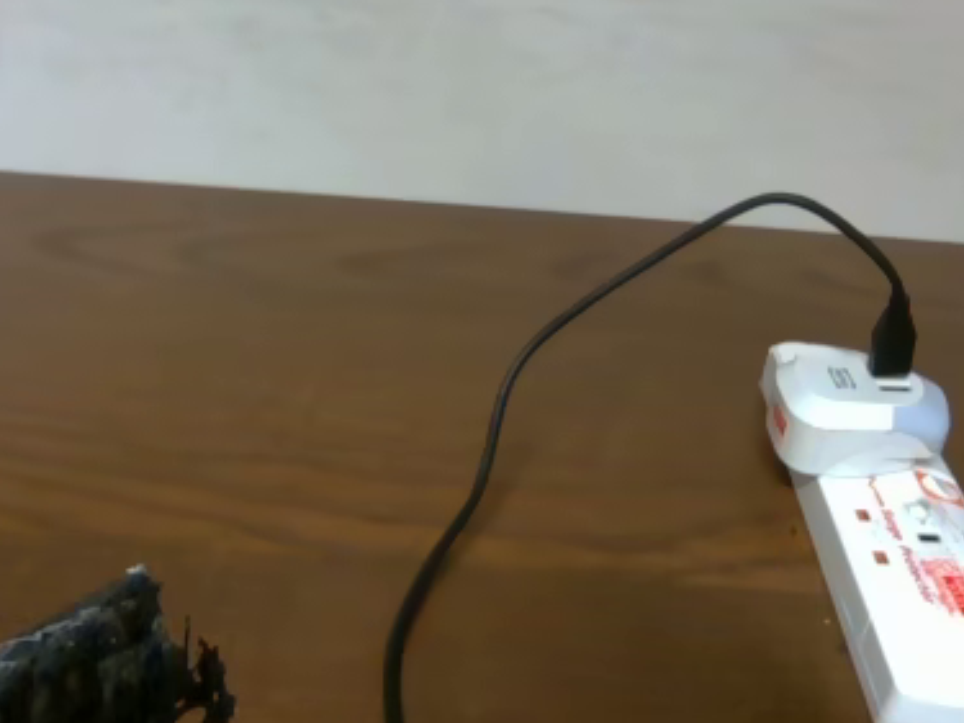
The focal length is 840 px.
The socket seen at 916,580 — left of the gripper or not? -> no
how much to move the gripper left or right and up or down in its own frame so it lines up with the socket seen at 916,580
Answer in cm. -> Shift 12.6 centimetres right and 13.3 centimetres down.
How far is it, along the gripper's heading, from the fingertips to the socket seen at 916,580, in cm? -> 16.3 centimetres or so.
